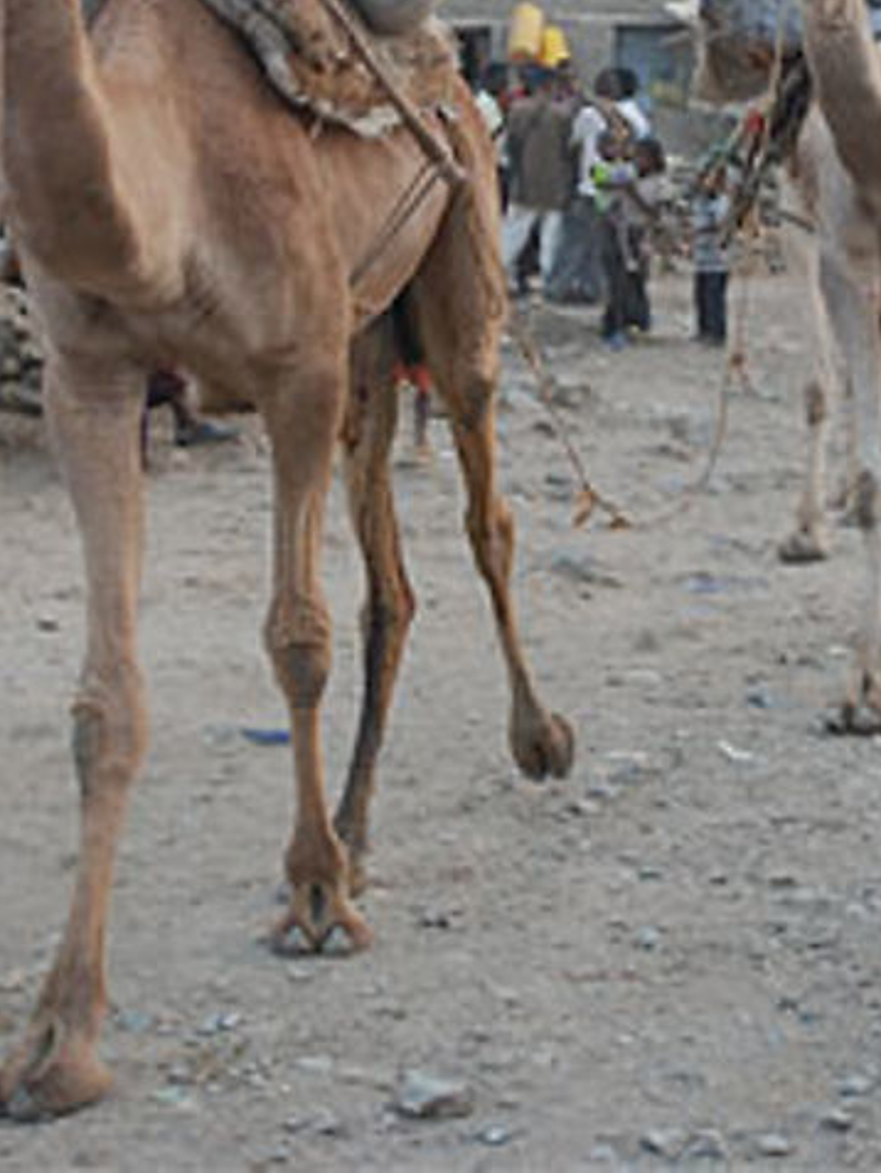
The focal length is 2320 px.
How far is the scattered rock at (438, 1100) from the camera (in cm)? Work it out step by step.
Edges: (395, 1092), (474, 1106)
Physical size ≈ 14.3 cm
Size in the image = √((474 − 395)² + (1106 − 1092)²) = 80 px
Distance = focal length × physical size / size in the image = 2320 × 14.3 / 80 = 414.7 cm
